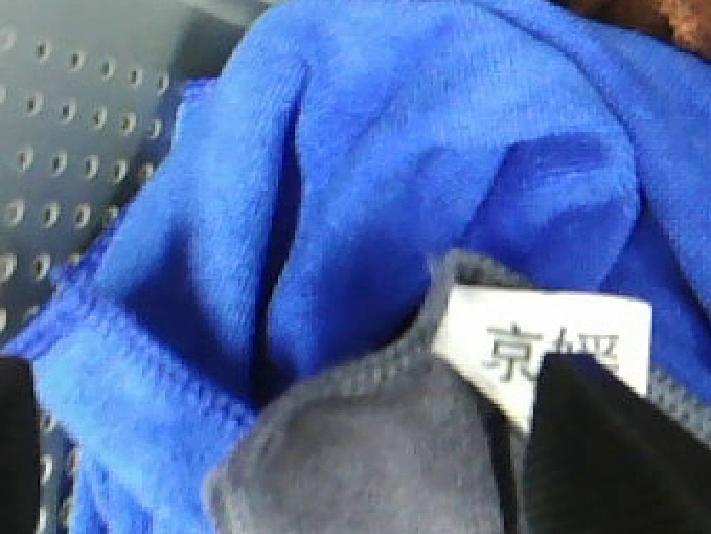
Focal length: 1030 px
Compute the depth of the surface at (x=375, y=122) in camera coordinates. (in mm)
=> 194 millimeters
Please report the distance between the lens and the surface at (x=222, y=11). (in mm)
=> 242 millimeters
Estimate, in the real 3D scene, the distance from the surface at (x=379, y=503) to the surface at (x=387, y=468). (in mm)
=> 7 millimeters
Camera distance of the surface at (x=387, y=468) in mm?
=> 167 millimeters
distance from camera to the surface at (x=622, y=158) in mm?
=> 185 millimeters
